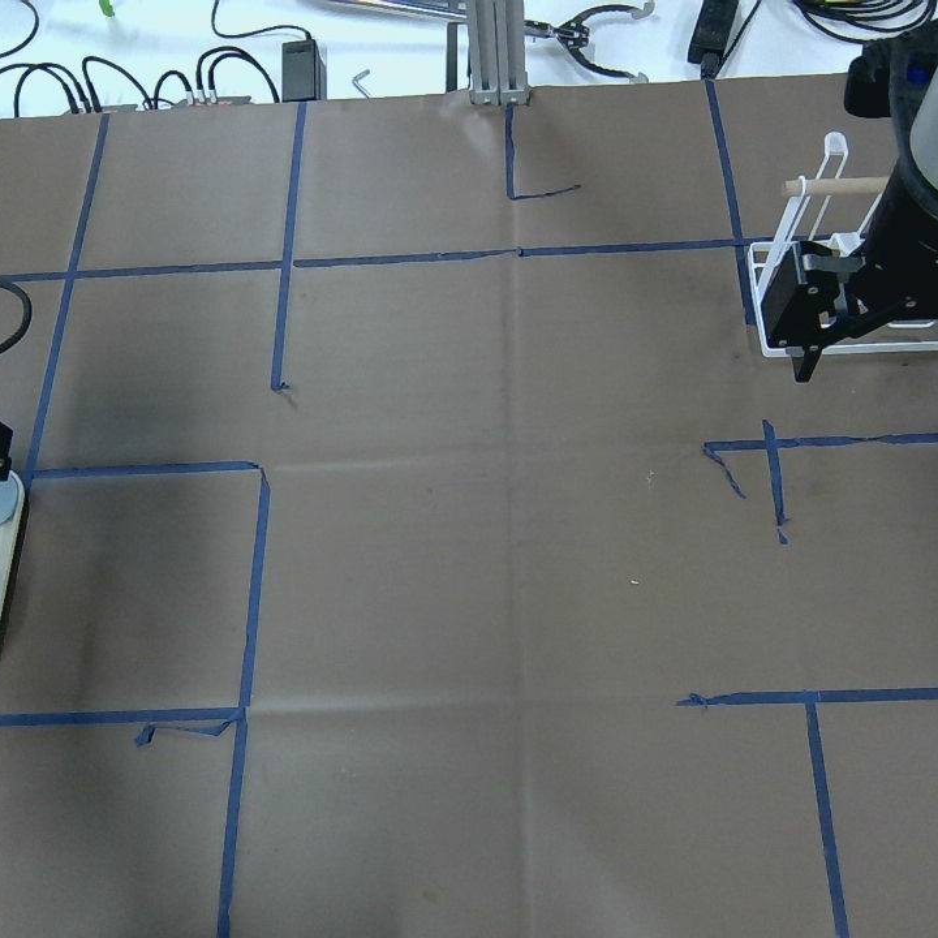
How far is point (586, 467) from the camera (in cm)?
87.3
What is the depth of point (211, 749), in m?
0.787
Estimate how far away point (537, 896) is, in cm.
72.0
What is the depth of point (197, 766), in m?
0.778
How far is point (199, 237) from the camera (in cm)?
101.6
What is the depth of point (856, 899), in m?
0.713
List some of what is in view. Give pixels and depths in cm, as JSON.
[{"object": "aluminium frame post", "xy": [497, 71], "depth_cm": 102.7}, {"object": "black power adapter", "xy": [302, 69], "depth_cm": 120.8}]
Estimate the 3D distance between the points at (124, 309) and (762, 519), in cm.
70.0
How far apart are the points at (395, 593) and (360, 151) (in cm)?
53.2
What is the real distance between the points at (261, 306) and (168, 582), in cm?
31.2
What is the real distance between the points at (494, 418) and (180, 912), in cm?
50.8
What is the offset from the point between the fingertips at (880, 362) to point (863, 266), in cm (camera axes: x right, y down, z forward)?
-4.5, -3.8, -8.7
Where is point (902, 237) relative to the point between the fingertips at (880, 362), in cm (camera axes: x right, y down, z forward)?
-4.6, -4.0, -13.3
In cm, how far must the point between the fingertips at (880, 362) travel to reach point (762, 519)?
32.2
